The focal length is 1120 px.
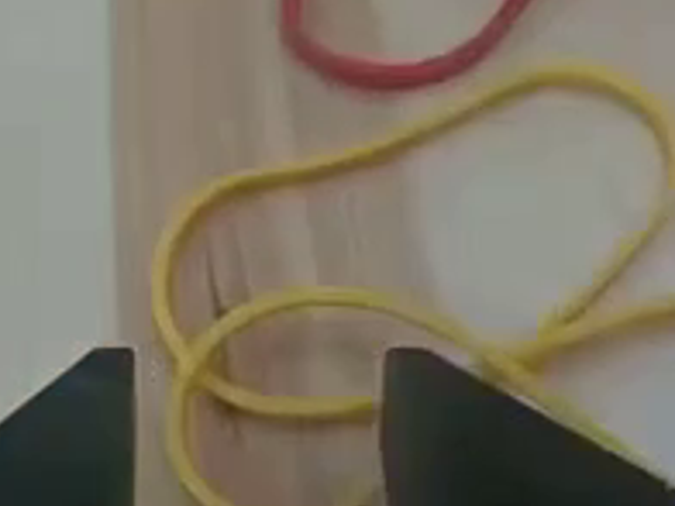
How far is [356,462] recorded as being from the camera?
0.432 feet

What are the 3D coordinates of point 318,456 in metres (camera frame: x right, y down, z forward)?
(-0.003, 0.023, 0.132)

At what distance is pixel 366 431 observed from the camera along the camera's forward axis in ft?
0.44

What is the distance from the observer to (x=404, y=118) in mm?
151

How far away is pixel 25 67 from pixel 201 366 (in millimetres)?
54

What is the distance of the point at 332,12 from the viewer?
0.16 meters

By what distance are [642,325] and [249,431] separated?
4.7 centimetres

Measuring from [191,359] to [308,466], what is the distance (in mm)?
19

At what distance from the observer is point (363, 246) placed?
0.470 feet

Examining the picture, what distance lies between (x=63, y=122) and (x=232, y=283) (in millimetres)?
35

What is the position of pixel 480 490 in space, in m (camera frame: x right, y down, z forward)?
(0.010, 0.017, 0.085)

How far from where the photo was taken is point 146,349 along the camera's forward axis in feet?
0.45

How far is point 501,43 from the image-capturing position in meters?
0.16

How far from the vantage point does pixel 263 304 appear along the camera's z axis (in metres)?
0.14

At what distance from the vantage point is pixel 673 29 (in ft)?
0.51

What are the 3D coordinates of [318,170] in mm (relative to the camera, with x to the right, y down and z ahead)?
(-3, -11, 147)

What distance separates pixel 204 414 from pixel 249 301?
0.050ft

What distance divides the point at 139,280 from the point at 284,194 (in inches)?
0.86
